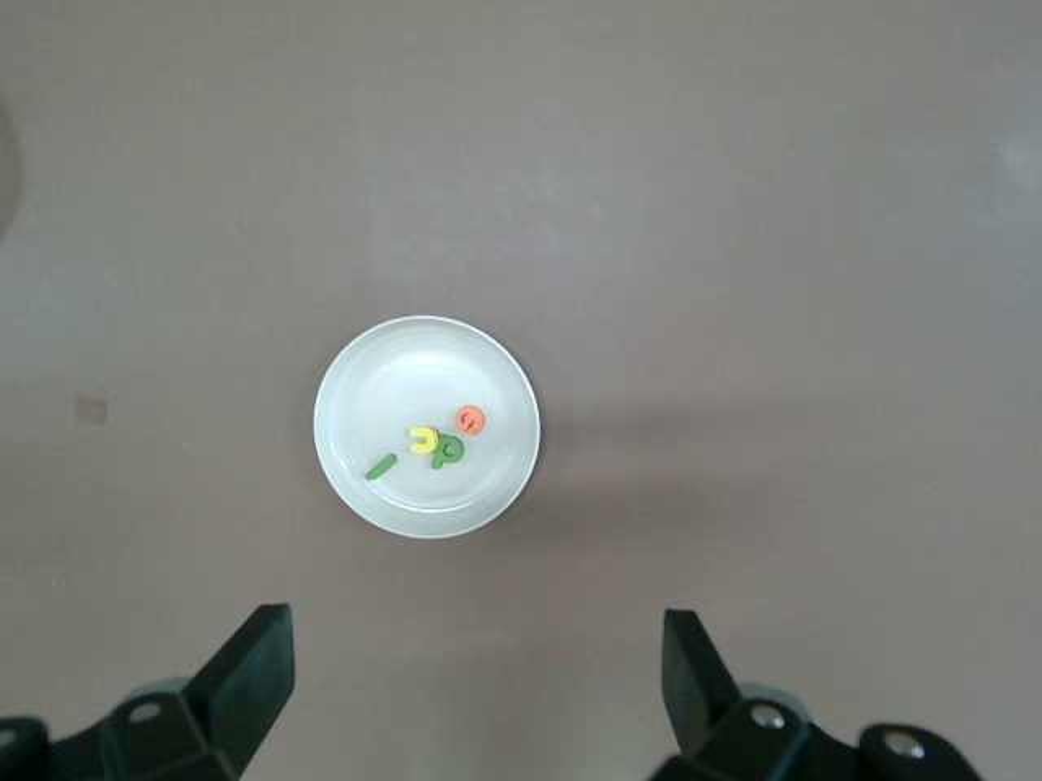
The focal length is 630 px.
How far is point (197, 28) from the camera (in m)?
0.53
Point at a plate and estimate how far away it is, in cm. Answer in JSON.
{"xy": [411, 373], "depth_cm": 56.4}
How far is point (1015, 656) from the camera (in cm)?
58.5
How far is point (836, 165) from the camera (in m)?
0.53
